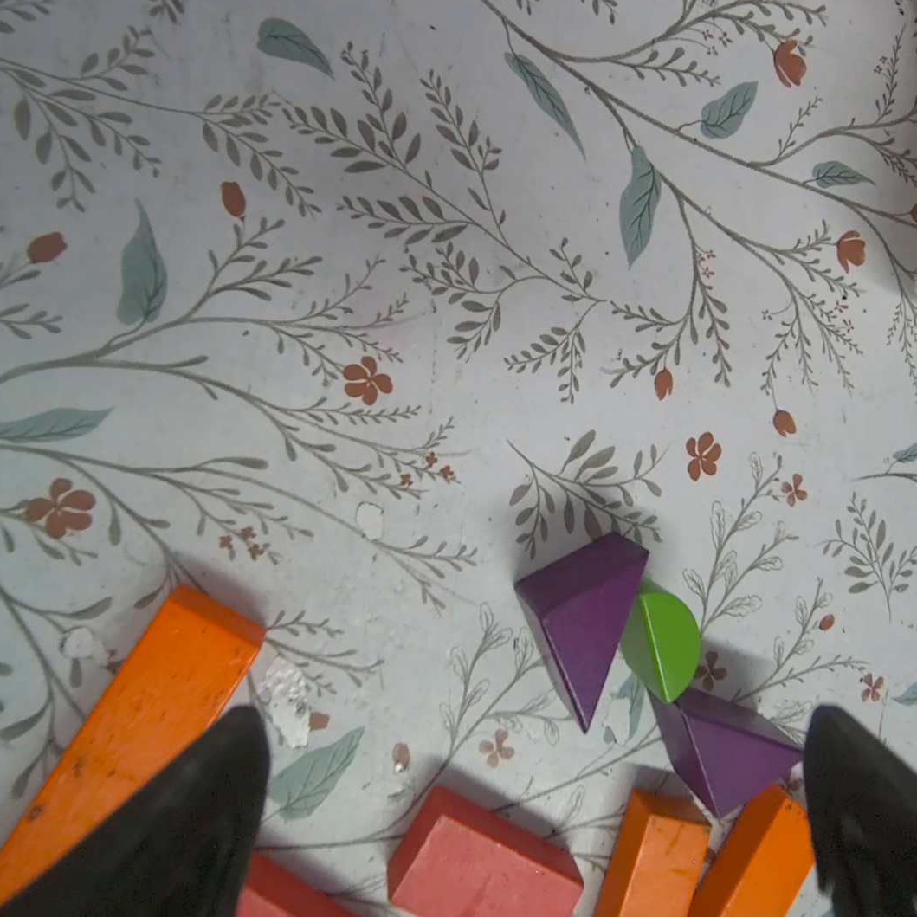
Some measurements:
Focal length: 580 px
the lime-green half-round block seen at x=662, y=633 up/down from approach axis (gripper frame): 60 mm down
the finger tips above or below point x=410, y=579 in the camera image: Below
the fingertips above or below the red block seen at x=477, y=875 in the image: Above
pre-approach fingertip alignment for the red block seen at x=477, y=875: 21 mm to the left; 123 mm down
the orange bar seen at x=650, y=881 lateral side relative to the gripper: Right
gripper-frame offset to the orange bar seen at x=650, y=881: 38 mm to the right; 145 mm down; 50 mm forward
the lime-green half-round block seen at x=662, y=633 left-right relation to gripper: Right
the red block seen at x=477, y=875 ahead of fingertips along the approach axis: 41 mm
